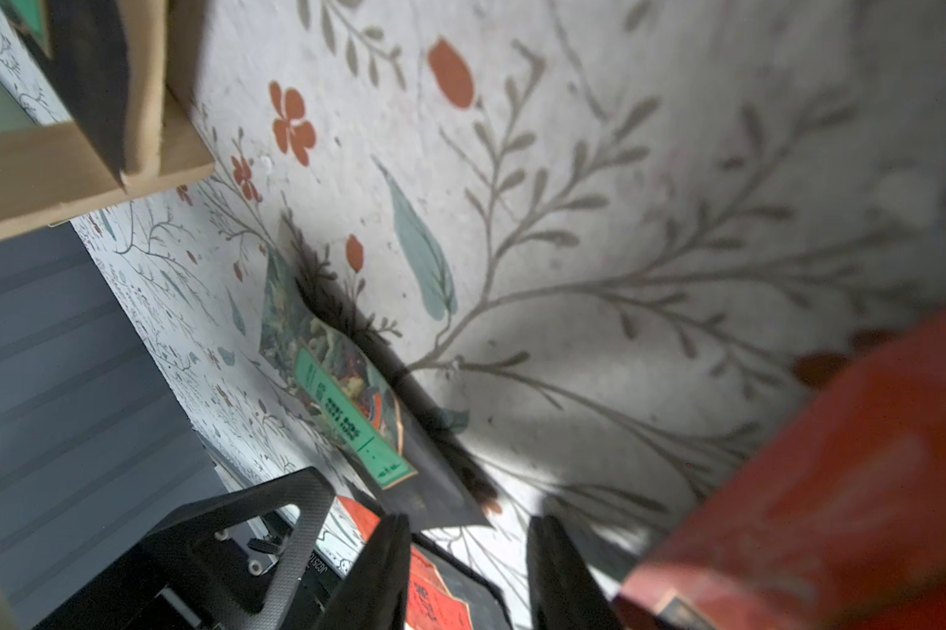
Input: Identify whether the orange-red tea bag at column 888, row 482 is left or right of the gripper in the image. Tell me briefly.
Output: It's right for the orange-red tea bag at column 888, row 482.
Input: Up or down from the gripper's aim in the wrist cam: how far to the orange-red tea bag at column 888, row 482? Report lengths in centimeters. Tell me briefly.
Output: 5cm up relative to the gripper axis.
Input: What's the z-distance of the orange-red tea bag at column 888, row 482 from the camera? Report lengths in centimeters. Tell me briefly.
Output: The orange-red tea bag at column 888, row 482 sits about 4cm away.
